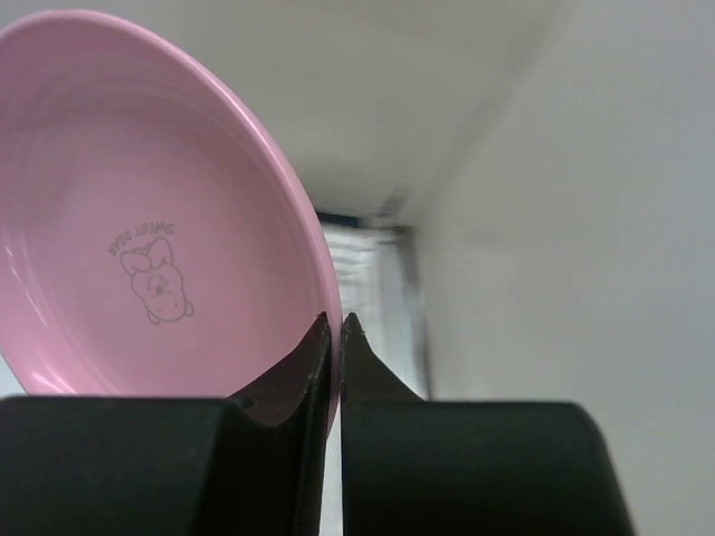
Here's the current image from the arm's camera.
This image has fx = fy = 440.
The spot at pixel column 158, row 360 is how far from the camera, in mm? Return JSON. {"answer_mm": 203}
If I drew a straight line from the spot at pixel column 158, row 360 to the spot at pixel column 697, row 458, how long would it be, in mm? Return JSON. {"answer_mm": 367}
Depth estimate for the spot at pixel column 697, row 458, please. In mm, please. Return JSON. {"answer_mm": 312}
